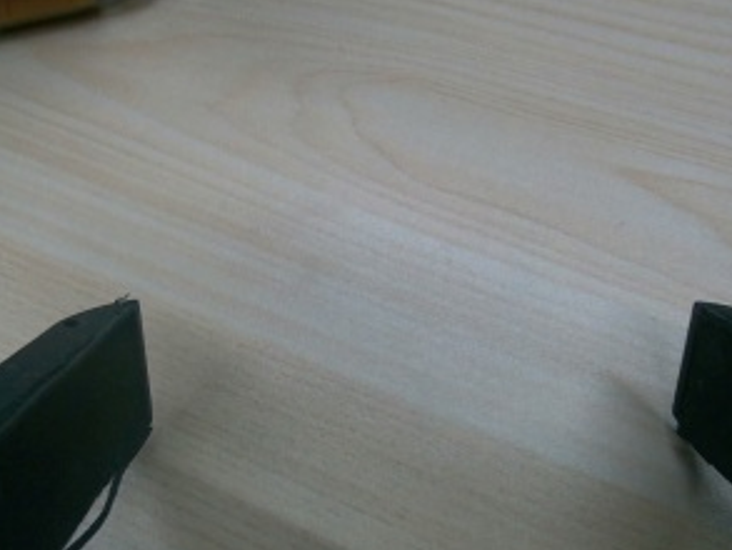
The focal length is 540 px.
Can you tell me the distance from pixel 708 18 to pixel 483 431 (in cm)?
13.6

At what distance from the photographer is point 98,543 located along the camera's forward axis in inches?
3.49

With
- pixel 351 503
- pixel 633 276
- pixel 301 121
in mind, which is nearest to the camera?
pixel 351 503

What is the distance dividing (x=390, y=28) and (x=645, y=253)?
9.0 centimetres

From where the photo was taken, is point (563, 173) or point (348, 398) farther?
point (563, 173)

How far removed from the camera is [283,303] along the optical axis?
11.0cm

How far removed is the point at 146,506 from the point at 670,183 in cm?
12.7

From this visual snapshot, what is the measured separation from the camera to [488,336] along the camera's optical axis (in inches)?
4.19

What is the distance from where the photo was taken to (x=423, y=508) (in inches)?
3.59

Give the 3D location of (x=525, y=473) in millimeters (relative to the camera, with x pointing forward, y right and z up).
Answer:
(94, 28, -35)

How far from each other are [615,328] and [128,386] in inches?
3.49

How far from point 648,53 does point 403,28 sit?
0.07m

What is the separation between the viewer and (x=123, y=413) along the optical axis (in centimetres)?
7.5

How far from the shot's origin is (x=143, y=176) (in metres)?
0.13

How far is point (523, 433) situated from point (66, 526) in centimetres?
7.2

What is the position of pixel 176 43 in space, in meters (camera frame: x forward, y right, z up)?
(0.150, -0.053, 0.064)

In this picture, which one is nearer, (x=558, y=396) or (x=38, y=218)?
(x=558, y=396)

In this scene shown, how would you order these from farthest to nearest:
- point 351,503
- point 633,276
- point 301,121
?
point 301,121
point 633,276
point 351,503

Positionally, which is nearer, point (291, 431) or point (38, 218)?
point (291, 431)

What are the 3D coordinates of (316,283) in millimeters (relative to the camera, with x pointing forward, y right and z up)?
(112, -10, -2)

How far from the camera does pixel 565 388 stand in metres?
0.10

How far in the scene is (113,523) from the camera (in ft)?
0.29

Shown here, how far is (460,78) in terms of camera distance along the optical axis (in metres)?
0.14
